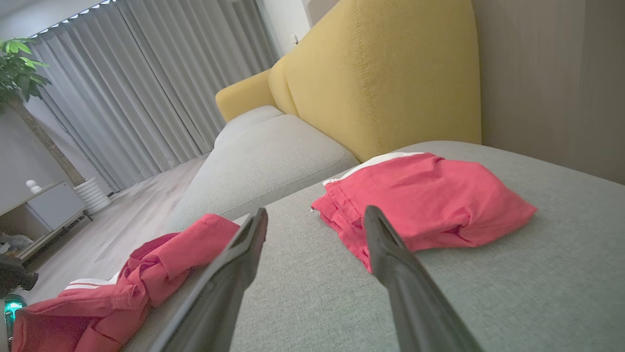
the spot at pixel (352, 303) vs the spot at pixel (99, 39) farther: The spot at pixel (99, 39)
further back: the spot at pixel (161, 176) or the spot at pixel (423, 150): The spot at pixel (161, 176)
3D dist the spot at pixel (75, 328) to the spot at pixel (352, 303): 0.26 m
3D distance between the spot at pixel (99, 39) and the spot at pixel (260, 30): 1.92 m
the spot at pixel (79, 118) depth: 2.95 m
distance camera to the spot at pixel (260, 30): 3.07 m
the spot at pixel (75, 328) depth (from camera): 0.22 m
